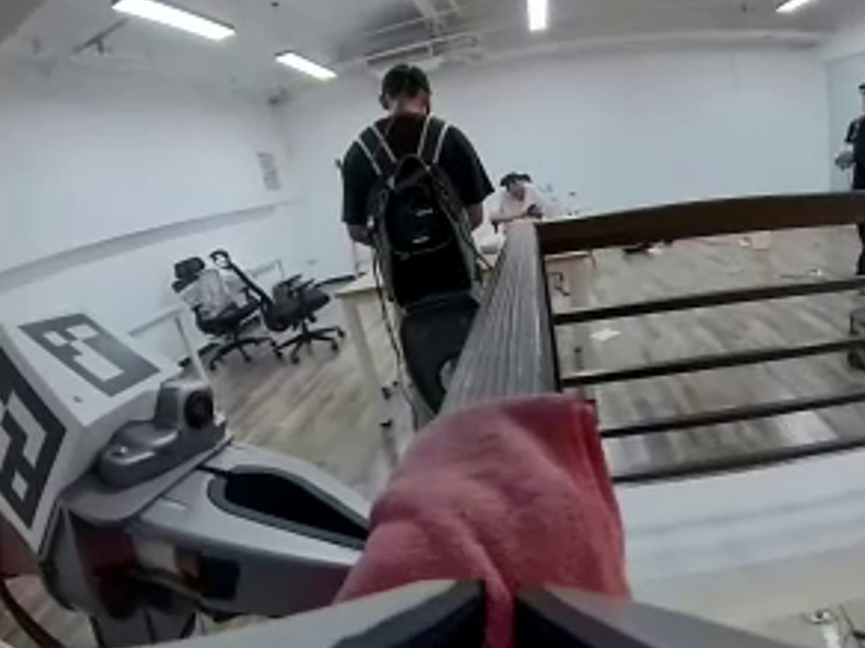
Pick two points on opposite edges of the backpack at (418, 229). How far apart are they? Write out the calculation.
Real span ~ 43.8 cm
Opposite edges: (402, 157), (435, 298)
Span in pixels = sqrt((435 - 402)**2 + (298 - 157)**2) = 145 px
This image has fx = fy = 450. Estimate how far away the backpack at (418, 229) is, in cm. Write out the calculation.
Depth = focal length * real span / span in pixels = 450 * 43.8 / 145 = 135.9 cm
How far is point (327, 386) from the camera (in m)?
2.909
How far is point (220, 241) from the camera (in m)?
4.439
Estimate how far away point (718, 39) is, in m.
4.706
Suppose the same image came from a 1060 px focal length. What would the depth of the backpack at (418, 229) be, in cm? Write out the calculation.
Depth = focal length * real span / span in pixels = 1060 * 43.8 / 145 = 320.2 cm
